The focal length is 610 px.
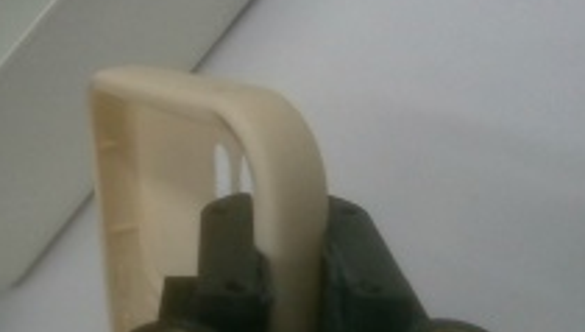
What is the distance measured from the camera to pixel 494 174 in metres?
0.24

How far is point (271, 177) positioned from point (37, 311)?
0.28 metres

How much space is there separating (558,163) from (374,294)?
0.581 feet

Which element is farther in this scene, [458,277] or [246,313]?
[458,277]

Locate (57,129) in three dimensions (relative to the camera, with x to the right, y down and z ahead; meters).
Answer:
(-0.127, -0.020, 0.316)

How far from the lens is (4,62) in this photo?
0.941 ft

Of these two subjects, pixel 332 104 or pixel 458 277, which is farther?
pixel 332 104

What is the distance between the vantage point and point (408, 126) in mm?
270

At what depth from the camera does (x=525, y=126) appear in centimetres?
24.5

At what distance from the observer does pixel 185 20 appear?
13.68 inches

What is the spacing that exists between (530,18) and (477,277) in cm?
12.1

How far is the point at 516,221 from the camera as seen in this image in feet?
0.74

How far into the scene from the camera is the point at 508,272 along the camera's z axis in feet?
0.70

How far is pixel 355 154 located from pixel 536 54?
83 mm

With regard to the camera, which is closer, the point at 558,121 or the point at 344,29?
the point at 558,121

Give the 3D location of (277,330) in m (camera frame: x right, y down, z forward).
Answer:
(-0.002, 0.024, 0.087)

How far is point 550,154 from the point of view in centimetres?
23.3
